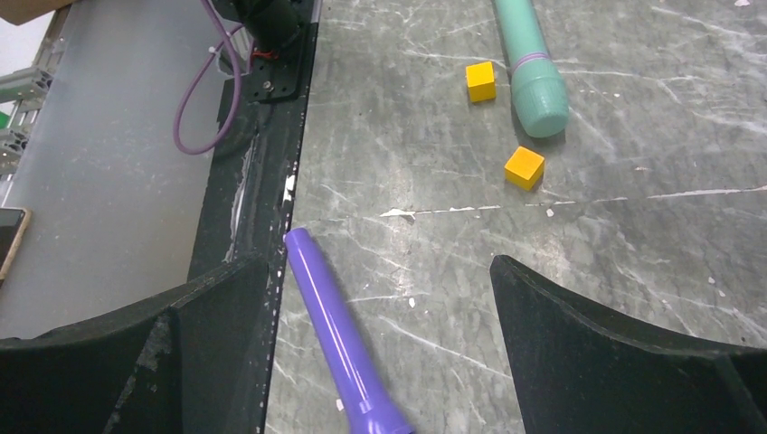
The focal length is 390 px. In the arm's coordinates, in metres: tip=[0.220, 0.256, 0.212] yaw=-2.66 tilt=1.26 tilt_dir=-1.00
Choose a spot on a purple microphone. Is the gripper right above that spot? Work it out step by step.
Purple microphone: at (374, 415)
Where the gripper would land: (457, 323)
Offset right in the image ≈ -0.060 m
Offset up in the image ≈ -0.068 m
Image right, in the arm's axes = (cos(yaw), sin(yaw)) = (cos(-2.66), sin(-2.66)) = (-0.886, -0.463)
Image up, in the arm's axes = (-sin(yaw), cos(yaw)) = (0.463, -0.886)
Move = offset right * image right + offset up * image up = -0.060 * (-0.886, -0.463) + (-0.068) * (0.463, -0.886) = (0.022, 0.088) m
Goal = tip + move = (0.220, 0.256) + (0.022, 0.088) = (0.242, 0.344) m
Distance to move = sqrt(0.022^2 + 0.088^2) = 0.091 m
Lined up (within 0.02 m)? 0.091 >= 0.02, so no
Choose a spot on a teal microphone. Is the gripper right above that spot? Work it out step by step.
Teal microphone: at (539, 89)
Where the gripper would land: (457, 323)
Offset right in the image ≈ 0.090 m
Offset up in the image ≈ 0.184 m
Image right, in the arm's axes = (cos(yaw), sin(yaw)) = (cos(-2.66), sin(-2.66)) = (-0.886, -0.463)
Image up, in the arm's axes = (-sin(yaw), cos(yaw)) = (0.463, -0.886)
Move = offset right * image right + offset up * image up = 0.090 * (-0.886, -0.463) + 0.184 * (0.463, -0.886) = (0.005, -0.205) m
Goal = tip + move = (0.220, 0.256) + (0.005, -0.205) = (0.225, 0.051) m
Distance to move = sqrt(0.005^2 + (-0.205)^2) = 0.205 m
Lined up (within 0.02 m)? 0.205 >= 0.02, so no
